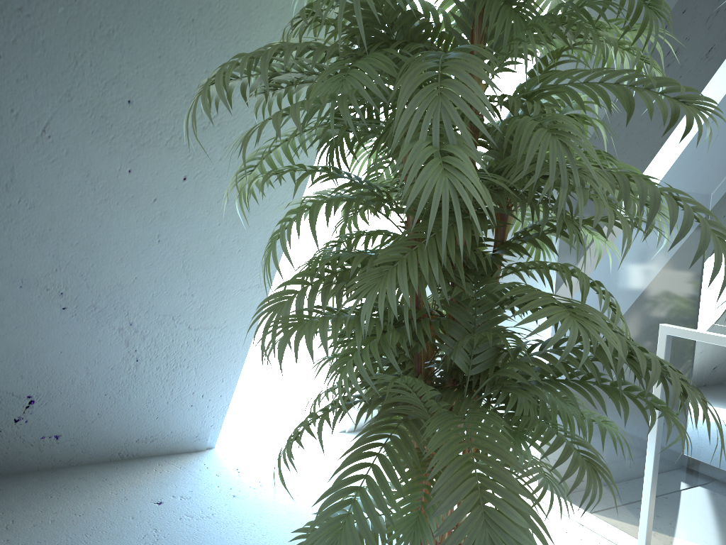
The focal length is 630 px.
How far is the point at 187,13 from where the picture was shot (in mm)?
1601

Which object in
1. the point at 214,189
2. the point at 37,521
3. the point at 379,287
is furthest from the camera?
the point at 37,521

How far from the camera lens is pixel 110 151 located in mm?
1785

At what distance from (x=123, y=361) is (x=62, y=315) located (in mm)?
343

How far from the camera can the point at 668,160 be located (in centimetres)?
217

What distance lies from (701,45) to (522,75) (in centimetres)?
58

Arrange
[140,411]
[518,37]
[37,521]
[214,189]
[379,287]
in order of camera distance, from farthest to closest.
1. [140,411]
2. [37,521]
3. [214,189]
4. [518,37]
5. [379,287]

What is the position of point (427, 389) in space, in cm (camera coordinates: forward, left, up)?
(109, -11, -20)

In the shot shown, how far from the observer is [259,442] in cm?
315

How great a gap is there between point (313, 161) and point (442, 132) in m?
1.17

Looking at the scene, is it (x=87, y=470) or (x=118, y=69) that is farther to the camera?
(x=87, y=470)

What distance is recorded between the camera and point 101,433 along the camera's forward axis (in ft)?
8.67

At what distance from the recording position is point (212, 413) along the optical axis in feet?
9.29

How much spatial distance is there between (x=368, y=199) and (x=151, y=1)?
827 millimetres

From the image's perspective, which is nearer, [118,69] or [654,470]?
[118,69]

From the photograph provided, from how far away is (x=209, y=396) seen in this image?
274cm

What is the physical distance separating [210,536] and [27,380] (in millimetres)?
872

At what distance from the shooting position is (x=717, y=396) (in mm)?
2007

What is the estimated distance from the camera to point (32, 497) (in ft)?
7.93

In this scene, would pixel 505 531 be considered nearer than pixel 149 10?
Yes

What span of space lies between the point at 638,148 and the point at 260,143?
4.44 ft

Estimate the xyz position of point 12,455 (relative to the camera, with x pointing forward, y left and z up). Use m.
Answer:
(2.54, 1.41, -0.74)

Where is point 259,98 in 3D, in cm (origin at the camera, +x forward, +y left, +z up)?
(130, 22, 36)
